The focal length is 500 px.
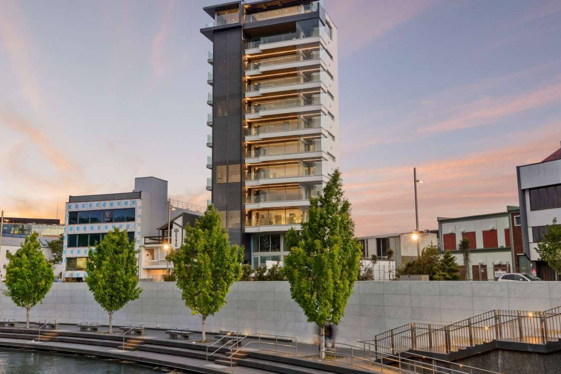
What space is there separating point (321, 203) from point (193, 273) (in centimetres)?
941

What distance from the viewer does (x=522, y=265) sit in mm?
49623

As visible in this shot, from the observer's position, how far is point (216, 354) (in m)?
26.0

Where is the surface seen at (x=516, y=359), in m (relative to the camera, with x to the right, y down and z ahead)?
(8.31, 6.09, 17.69)

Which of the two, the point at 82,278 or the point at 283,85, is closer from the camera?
the point at 283,85

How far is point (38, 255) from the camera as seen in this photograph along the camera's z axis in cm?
3905

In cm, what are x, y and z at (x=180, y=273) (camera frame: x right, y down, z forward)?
(-600, 516, 2991)

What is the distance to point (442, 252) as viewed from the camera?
194ft

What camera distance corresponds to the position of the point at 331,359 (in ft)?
73.7

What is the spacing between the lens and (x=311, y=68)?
58503 mm

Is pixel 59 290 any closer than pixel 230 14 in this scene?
Yes

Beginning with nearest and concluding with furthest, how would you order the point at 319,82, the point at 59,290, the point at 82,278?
the point at 59,290 → the point at 319,82 → the point at 82,278

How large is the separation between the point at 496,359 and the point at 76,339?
25.9 m

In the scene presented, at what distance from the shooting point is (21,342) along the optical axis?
32.9 m

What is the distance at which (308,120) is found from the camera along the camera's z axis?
59472 mm

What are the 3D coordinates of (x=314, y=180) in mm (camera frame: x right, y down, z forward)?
(3867, -704, 56407)

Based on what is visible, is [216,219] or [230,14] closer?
[216,219]

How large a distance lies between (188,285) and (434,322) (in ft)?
46.9

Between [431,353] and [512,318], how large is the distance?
338 cm

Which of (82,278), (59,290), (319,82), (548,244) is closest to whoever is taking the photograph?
(548,244)

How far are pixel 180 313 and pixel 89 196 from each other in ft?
145

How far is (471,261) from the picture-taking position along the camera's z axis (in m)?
58.1

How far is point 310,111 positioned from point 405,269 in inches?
981
